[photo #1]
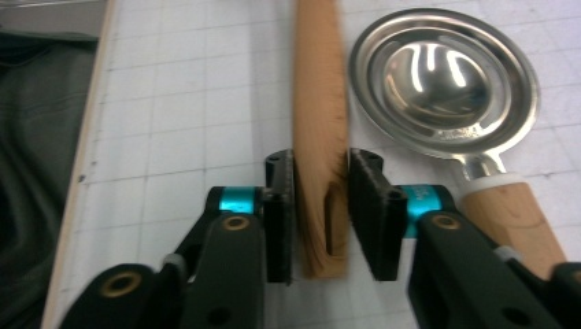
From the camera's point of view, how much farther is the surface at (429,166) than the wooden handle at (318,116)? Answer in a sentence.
The camera's distance to the surface at (429,166) is greater than its distance to the wooden handle at (318,116) by 2.3 centimetres.
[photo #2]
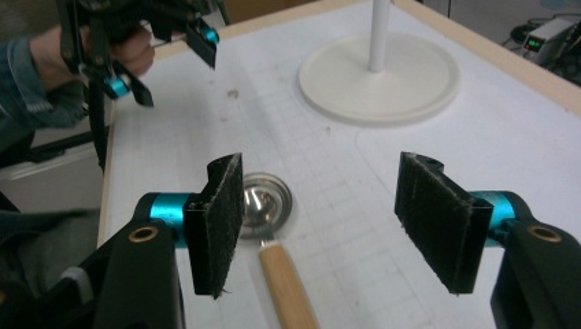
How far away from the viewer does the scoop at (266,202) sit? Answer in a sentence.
From the lens, the scoop at (266,202) is about 28.1 centimetres away.
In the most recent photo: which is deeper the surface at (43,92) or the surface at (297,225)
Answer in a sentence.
Between the surface at (43,92) and the surface at (297,225), the greater distance from the camera belongs to the surface at (43,92).
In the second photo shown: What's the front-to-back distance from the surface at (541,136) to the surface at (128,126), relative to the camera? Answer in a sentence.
The extra depth of the surface at (128,126) over the surface at (541,136) is 10.3 centimetres.
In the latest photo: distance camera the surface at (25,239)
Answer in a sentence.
The estimated depth of the surface at (25,239) from the camera is 38.1 centimetres.
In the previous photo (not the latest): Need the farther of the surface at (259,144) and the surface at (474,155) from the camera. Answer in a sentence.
Of the surface at (259,144) and the surface at (474,155), the one farther from the camera is the surface at (259,144).
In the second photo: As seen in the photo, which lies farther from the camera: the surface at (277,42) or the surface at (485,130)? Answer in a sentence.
Given the surface at (277,42) and the surface at (485,130), the farther one from the lens is the surface at (277,42).
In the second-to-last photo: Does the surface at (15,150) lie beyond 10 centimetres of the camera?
Yes.
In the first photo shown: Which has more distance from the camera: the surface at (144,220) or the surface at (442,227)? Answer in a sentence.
Measured from the camera, the farther of the surface at (442,227) and the surface at (144,220) is the surface at (144,220).
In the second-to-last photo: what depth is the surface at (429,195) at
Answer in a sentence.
From where the picture was taken, the surface at (429,195) is about 7.2 centimetres away.
